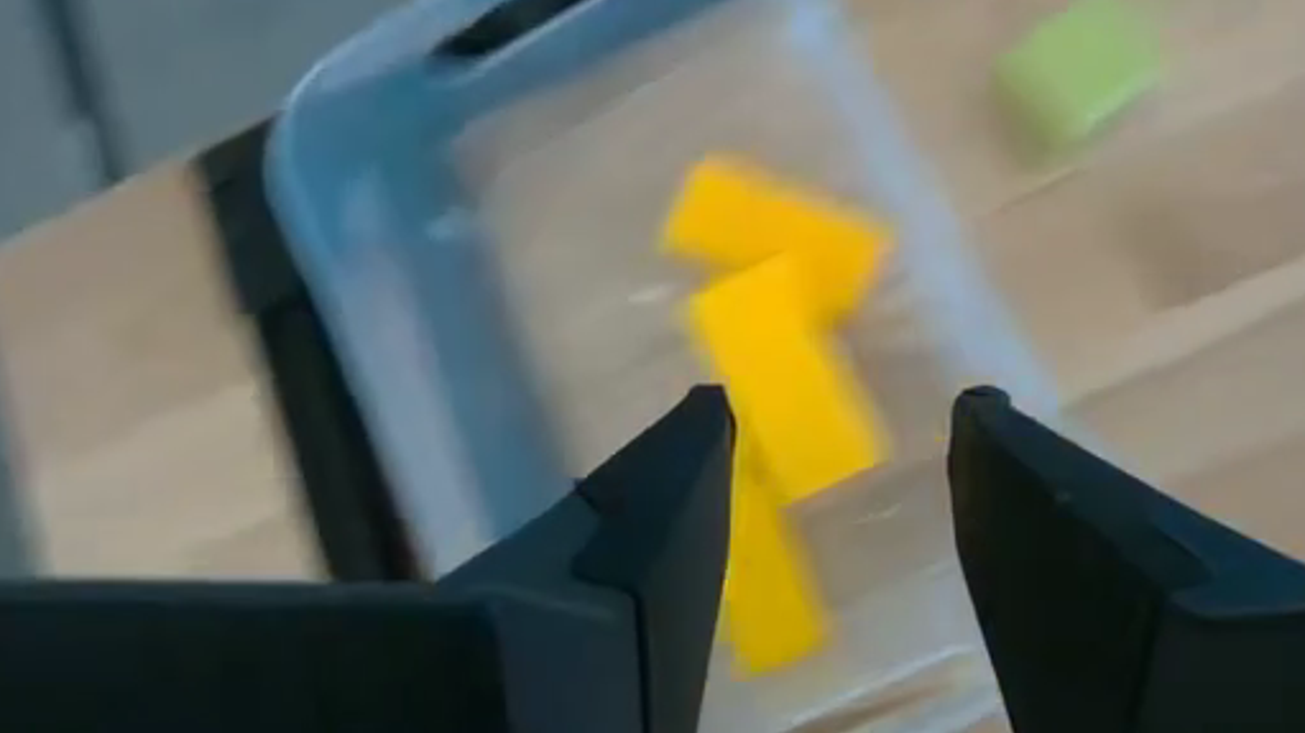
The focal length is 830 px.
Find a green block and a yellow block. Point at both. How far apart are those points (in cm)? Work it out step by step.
Green block: pixel (1076, 70), depth ≈ 21.8 cm
Yellow block: pixel (769, 598), depth ≈ 22.7 cm
Offset in the image plane ≈ 16.4 cm
Depth offset = 22.7 − 21.8 = 0.9 cm
Total distance = √(offset in the image plane² + depth offset²) = √(16.4² + 0.9²) = 16.4 cm
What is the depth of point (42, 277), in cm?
29.6
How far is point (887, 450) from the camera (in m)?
0.241
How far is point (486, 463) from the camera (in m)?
0.240
